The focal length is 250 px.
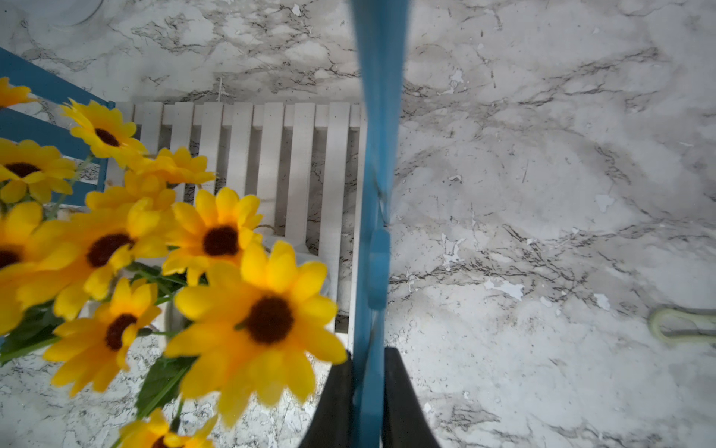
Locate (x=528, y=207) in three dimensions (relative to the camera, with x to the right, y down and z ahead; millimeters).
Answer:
(150, -12, 223)

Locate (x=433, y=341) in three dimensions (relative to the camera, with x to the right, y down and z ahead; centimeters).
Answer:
(6.6, 9.8, 22.2)

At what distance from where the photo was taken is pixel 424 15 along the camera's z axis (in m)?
0.248

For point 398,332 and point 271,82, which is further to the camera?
point 271,82

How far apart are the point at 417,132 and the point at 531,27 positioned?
142 millimetres

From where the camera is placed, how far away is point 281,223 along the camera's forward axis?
232 millimetres

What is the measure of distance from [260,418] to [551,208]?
1.046 feet

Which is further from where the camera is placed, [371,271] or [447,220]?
[447,220]

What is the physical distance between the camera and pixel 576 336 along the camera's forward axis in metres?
0.211

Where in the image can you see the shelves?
[377,116]

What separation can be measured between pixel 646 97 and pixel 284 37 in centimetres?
34.3

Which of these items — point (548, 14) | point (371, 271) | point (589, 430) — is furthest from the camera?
point (548, 14)

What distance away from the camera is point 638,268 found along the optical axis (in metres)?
0.210

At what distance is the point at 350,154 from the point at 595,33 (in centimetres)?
24.8

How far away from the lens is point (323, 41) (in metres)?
0.256

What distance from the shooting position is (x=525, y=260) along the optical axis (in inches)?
8.66

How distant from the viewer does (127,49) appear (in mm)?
278

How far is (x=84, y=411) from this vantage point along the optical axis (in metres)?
0.249
